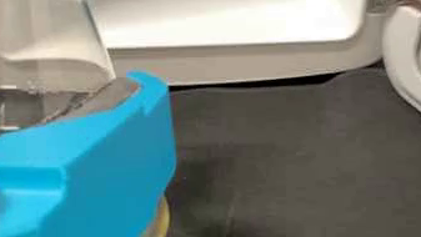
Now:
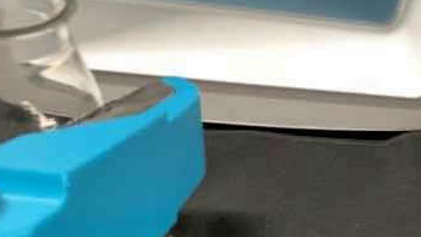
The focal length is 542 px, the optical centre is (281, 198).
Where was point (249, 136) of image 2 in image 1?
[201, 96]
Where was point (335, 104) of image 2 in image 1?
[272, 56]
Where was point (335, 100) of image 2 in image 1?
[272, 53]
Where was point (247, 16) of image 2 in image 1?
out of view
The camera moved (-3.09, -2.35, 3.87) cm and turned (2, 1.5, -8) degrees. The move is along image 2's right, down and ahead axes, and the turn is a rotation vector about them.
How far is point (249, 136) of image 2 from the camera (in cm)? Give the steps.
In image 1: (201, 96)
Lens distortion: small
Without the rotation = (201, 96) rotated by (-2, -1.5, 8) degrees = (201, 104)
Disparity in x = 201 - 249 = -48 px
Pixels from centre = 201 - 281 = -80 px
Depth = (focal length * move right - pixels from centre * move ahead) / disparity = (542 * (-3.09) - (-80) * 3.87) / (-48) = (-1674.78 - (-309.6)) / (-48) = -1365.18 / (-48) = 28.4 cm
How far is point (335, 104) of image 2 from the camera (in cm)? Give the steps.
In image 1: (272, 56)
Lens distortion: small
Without the rotation = (272, 56) rotated by (-2, -1.5, 8) degrees = (276, 75)
Disparity in x = 276 - 335 = -59 px
Pixels from centre = 276 - 281 = -5 px
Depth = (focal length * move right - pixels from centre * move ahead) / disparity = (542 * (-3.09) - (-5) * 3.87) / (-59) = (-1674.78 - (-19.35)) / (-59) = -1655.43 / (-59) = 28.1 cm
